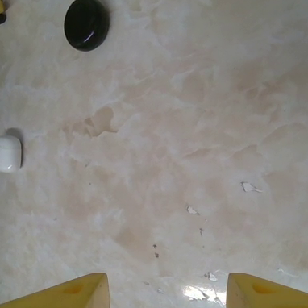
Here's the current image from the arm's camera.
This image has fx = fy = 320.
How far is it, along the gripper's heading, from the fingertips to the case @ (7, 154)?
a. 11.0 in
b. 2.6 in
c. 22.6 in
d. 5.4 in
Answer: a.
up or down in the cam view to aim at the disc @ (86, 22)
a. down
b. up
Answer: b.
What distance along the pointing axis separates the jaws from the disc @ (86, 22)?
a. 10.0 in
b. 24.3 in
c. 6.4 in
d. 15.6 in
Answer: a.
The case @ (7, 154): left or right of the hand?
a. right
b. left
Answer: b.
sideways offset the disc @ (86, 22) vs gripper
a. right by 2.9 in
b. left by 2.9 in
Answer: b.
